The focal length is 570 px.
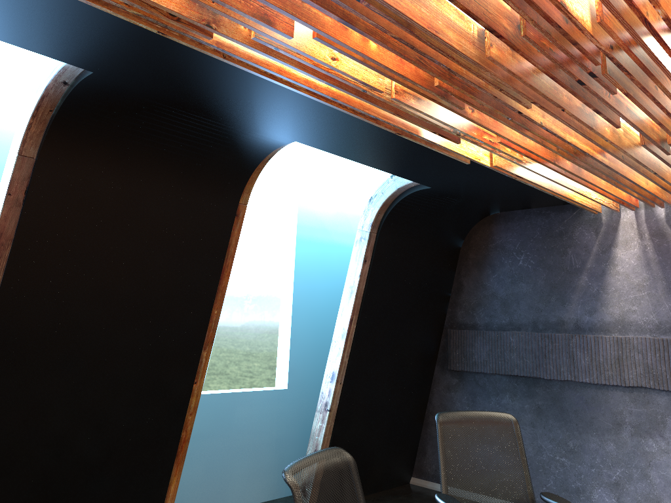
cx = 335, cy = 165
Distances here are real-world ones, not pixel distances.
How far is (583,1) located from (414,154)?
225cm

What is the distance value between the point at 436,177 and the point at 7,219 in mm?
3321

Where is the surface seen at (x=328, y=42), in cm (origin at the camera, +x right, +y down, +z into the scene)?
(-3, -54, 253)

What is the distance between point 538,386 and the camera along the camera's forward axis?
5903 mm

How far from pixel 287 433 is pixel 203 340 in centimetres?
224

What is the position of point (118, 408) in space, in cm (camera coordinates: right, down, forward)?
(-153, 172, 407)

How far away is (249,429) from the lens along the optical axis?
5755 millimetres

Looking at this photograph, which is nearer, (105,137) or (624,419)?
(105,137)

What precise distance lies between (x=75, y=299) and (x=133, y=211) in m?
0.67

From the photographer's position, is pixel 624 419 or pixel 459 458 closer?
pixel 459 458

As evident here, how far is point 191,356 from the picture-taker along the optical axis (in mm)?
4439

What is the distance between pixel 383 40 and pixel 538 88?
0.94 meters

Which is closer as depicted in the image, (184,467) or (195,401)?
(195,401)

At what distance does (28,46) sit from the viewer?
115 inches

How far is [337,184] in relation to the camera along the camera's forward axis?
7.28 meters

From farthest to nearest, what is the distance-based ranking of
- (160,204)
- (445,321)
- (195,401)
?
(445,321)
(195,401)
(160,204)

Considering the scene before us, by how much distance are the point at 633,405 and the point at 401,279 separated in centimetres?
242

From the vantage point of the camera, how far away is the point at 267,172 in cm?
647

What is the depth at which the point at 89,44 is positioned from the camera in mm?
2882

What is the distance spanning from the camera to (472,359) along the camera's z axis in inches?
254

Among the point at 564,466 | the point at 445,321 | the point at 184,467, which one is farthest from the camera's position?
the point at 445,321

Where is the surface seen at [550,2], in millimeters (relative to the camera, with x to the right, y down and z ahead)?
(843, -639, 2259)

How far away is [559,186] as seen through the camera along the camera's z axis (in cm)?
504
